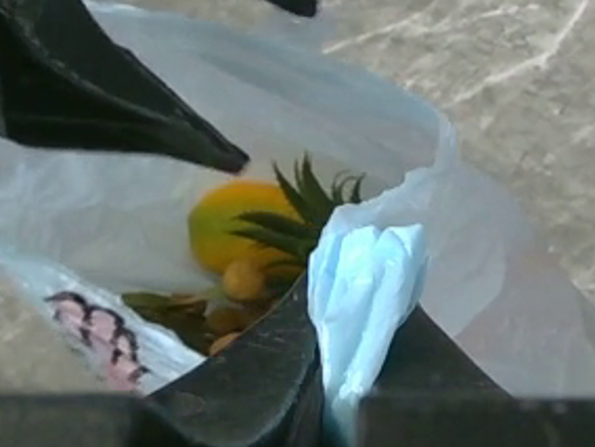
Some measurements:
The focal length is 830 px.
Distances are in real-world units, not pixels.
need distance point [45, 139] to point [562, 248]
About 31.3 cm.

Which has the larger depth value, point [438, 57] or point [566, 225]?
Point [438, 57] lies farther out.

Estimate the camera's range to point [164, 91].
26.2 cm or so.

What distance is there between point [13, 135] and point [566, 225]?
Roughly 32.7 cm in a straight line.

